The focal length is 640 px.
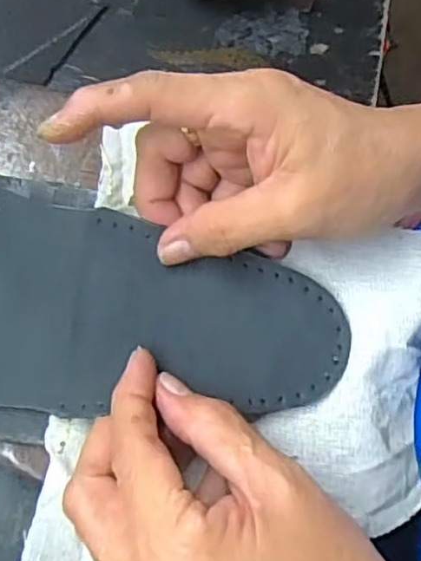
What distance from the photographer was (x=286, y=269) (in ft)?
0.899

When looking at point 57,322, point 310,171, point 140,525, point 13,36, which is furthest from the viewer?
point 13,36

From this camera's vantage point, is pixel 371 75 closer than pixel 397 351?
No

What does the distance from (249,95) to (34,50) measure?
0.159 m

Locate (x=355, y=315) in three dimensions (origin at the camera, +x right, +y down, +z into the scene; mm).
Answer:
(58, 13, 270)

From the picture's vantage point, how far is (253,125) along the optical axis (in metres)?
0.235

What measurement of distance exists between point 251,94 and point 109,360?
12.0 cm

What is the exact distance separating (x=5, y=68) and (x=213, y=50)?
4.60 inches

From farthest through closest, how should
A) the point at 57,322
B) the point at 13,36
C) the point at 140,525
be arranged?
the point at 13,36
the point at 57,322
the point at 140,525

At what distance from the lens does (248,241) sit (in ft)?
0.836

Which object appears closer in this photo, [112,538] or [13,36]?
[112,538]

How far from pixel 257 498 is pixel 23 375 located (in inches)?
4.07

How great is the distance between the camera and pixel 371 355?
26.5 cm

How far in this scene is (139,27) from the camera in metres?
0.350

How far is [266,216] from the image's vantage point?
9.72 inches

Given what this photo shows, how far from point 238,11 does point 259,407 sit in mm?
228

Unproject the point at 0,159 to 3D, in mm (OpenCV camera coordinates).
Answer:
(-103, -59, 298)

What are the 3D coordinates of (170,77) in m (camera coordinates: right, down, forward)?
(-0.015, -0.076, 0.232)

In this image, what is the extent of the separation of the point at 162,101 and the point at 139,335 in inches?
3.81

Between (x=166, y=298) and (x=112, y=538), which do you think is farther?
(x=166, y=298)

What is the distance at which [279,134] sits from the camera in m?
0.235

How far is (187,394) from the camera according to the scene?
9.67 inches

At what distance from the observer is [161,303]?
270 millimetres
